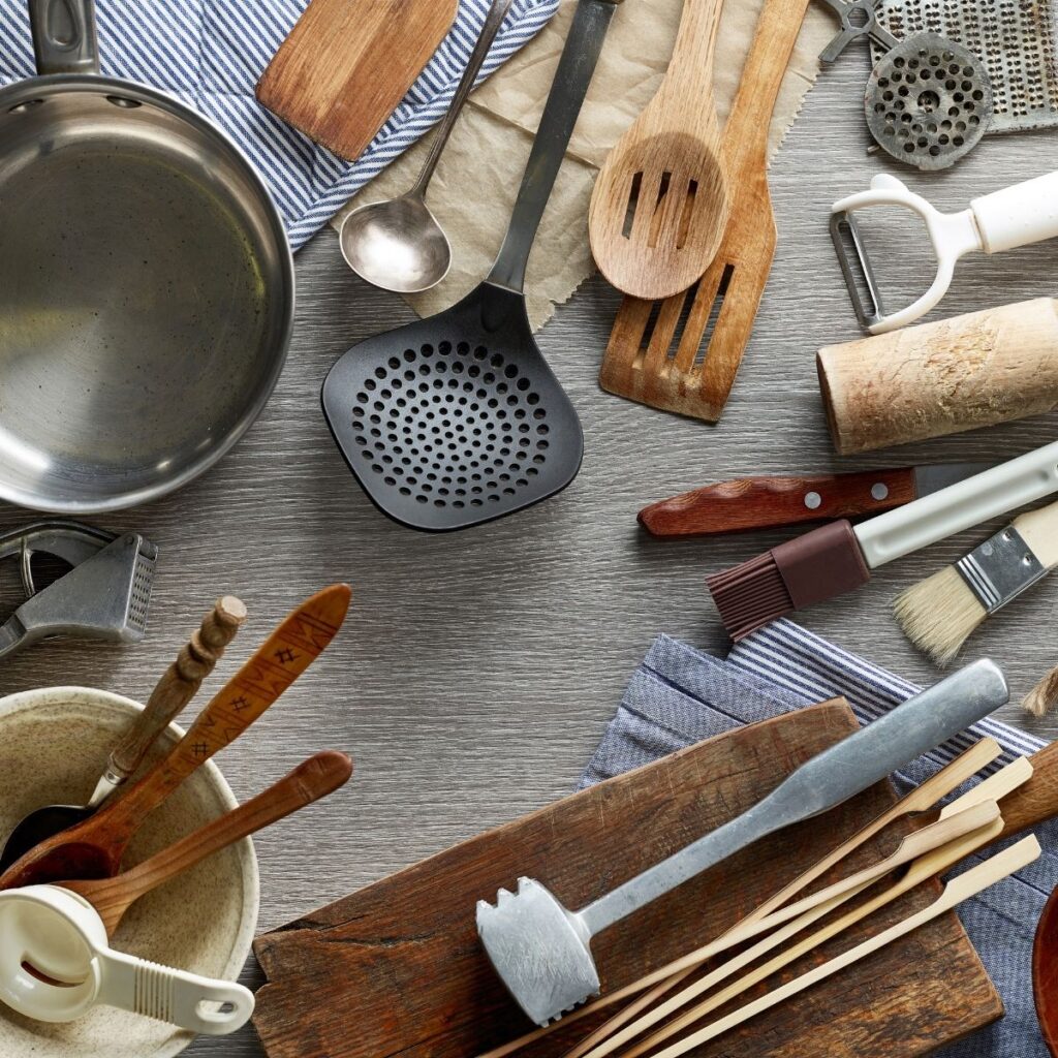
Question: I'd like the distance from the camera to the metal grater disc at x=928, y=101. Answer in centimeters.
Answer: It's about 80.8 cm away.

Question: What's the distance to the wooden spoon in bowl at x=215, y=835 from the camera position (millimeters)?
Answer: Roughly 697 mm from the viewpoint.

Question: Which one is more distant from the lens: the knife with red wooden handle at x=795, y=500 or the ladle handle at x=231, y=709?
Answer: I think the knife with red wooden handle.

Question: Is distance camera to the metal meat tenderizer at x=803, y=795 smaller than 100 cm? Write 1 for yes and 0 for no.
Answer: 1

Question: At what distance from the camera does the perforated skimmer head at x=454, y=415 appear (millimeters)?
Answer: Depth: 791 mm.

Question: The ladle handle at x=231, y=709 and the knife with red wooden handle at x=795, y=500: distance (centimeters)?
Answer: Somewhere around 25.6 cm.

